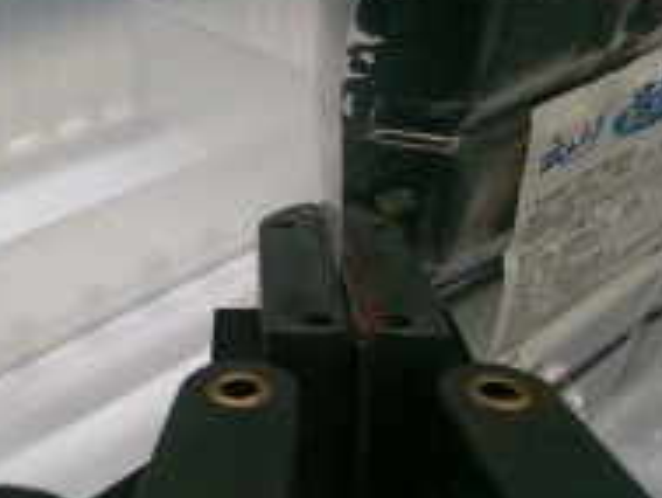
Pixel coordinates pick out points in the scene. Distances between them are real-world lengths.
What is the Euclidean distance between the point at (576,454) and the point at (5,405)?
Around 198 mm.
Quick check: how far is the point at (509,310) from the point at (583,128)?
Around 39 mm.
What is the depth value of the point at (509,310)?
Around 145 mm.
